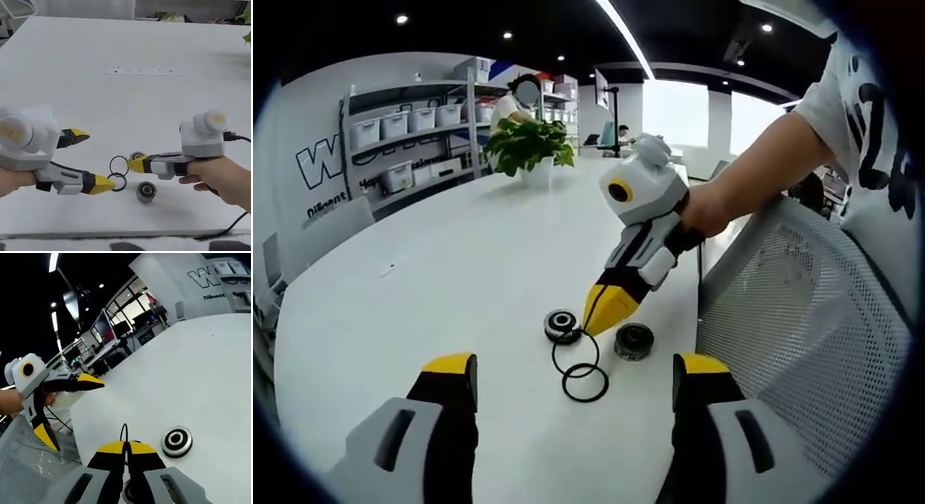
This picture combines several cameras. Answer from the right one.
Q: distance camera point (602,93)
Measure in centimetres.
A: Depth: 171.3 cm.
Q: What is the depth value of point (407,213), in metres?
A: Estimated at 0.713 m.
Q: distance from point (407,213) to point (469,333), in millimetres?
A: I'd say 828 mm.
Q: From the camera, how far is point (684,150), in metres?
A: It's roughly 4.610 m from the lens.
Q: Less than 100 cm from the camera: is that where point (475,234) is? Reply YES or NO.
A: YES
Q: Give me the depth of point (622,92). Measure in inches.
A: Roughly 179.0 in.
